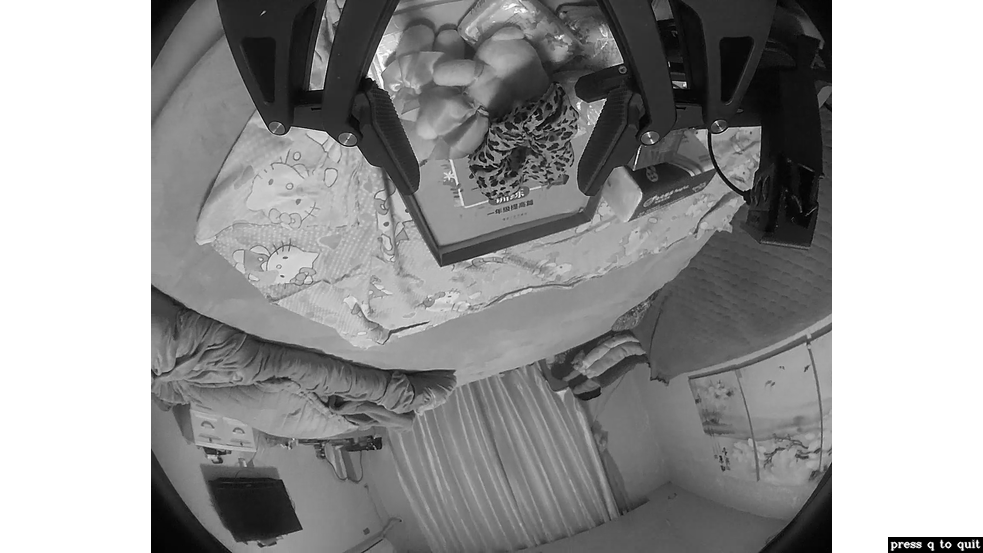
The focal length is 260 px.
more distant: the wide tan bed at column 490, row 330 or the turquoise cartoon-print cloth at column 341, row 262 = The wide tan bed.
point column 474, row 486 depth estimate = 82 in.
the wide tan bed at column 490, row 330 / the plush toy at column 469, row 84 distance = 28 in.
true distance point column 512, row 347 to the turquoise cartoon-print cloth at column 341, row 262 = 35 in.
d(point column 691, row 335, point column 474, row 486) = 102 in.
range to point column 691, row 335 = 45 in.
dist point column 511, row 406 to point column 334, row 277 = 106 in.
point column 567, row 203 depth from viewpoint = 14 in.
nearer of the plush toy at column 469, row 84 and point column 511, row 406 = The plush toy at column 469, row 84.
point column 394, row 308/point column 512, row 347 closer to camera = Point column 394, row 308.
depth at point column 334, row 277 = 12 in.
